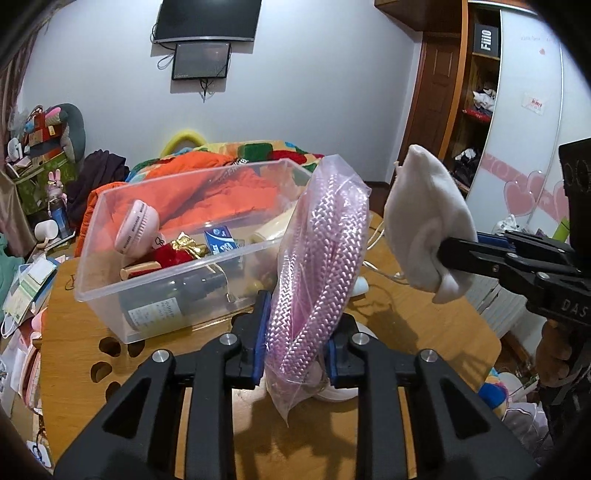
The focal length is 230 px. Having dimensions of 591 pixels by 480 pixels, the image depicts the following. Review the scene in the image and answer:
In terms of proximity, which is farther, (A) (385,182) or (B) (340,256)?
(A) (385,182)

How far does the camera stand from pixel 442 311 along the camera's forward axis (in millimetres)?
230

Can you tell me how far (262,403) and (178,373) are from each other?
0.10 meters

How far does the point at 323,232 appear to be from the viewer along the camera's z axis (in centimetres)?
7.6

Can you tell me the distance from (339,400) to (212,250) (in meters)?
0.18

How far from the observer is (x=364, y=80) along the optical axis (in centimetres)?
169.3

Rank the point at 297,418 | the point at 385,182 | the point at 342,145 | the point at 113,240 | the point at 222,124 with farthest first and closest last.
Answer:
1. the point at 385,182
2. the point at 342,145
3. the point at 222,124
4. the point at 113,240
5. the point at 297,418

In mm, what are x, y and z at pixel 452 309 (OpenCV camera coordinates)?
(204, 93, 234)

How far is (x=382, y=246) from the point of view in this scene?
324 mm

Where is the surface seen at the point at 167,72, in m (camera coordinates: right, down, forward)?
(-0.913, -1.180, 1.098)

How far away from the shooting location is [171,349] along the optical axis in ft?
0.50

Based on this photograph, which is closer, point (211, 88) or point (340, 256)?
point (340, 256)

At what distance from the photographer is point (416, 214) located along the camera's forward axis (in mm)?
115

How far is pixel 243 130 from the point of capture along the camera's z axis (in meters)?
1.63

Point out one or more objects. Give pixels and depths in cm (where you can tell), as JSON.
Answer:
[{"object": "blue packet", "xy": [222, 240], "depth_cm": 22.5}, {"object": "pink round brush", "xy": [135, 229], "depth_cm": 18.2}, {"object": "wooden table", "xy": [425, 332], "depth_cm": 20.3}, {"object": "red pouch", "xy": [174, 255], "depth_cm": 20.4}, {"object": "dark bottle", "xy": [174, 299], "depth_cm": 14.1}, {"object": "clear plastic box", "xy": [111, 281]}]

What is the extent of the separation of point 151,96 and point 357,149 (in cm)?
195.5

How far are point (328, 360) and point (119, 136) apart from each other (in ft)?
6.27

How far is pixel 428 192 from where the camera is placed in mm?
107
